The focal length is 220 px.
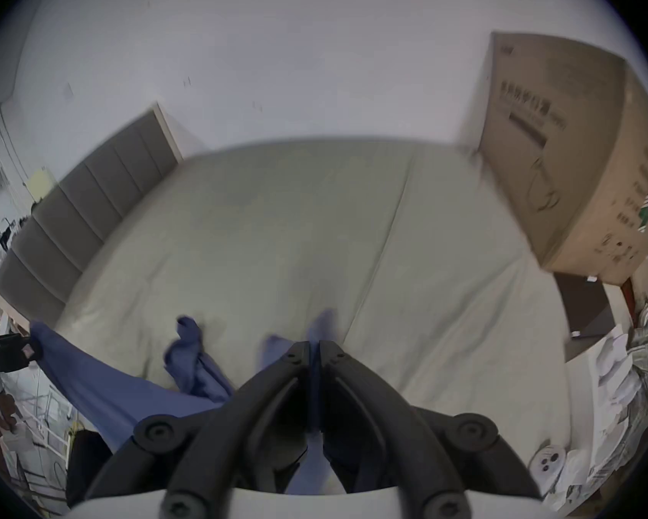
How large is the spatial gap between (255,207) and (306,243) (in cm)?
20.3

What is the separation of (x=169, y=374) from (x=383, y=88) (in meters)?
1.021

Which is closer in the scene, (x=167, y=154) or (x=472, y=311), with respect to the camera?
(x=472, y=311)

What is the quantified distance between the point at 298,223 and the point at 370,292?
228 millimetres

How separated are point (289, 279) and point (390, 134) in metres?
0.724

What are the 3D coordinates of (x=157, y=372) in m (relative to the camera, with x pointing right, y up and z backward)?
(-0.310, -0.216, -0.293)

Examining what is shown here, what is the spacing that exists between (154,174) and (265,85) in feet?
2.321

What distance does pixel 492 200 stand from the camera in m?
0.476

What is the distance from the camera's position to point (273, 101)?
0.727m

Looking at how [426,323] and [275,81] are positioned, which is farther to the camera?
[275,81]

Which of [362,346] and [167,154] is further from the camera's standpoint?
[167,154]

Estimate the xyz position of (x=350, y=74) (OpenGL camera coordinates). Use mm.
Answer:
(107, 665, -596)

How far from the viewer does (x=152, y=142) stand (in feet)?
2.516

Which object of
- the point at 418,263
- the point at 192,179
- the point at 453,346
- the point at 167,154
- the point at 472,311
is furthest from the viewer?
the point at 167,154

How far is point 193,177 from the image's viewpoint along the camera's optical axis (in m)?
0.765

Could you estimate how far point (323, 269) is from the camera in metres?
0.400

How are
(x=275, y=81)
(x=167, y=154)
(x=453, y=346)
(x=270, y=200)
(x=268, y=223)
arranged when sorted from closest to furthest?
(x=453, y=346) → (x=268, y=223) → (x=270, y=200) → (x=275, y=81) → (x=167, y=154)

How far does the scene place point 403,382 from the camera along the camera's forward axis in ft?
0.870

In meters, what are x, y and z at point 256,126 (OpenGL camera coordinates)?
(-0.300, 0.598, -0.830)

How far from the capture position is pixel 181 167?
898mm

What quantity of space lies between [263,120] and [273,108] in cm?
7.6

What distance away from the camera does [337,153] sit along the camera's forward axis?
687 mm

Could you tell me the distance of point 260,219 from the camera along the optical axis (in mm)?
511
